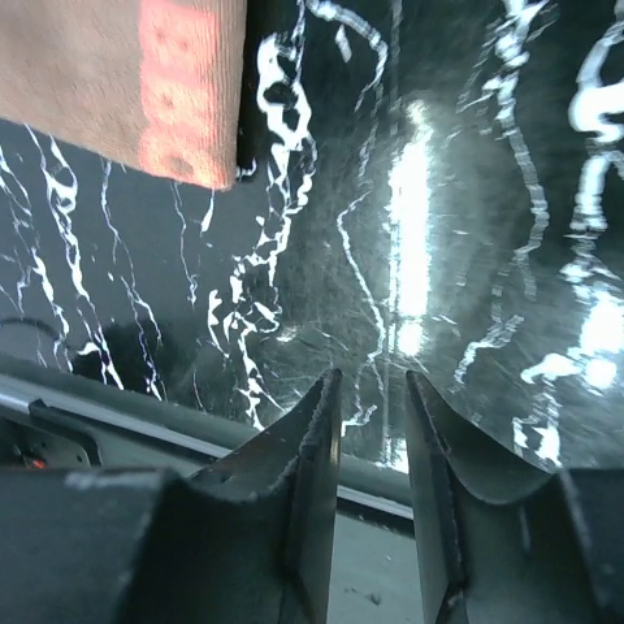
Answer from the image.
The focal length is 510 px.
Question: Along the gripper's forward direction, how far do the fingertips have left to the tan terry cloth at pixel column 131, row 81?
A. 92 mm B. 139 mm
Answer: B. 139 mm

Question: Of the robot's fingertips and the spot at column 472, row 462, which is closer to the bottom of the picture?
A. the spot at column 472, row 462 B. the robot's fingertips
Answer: A. the spot at column 472, row 462

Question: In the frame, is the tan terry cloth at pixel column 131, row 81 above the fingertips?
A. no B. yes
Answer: B. yes

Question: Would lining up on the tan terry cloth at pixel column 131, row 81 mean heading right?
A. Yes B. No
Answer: B. No

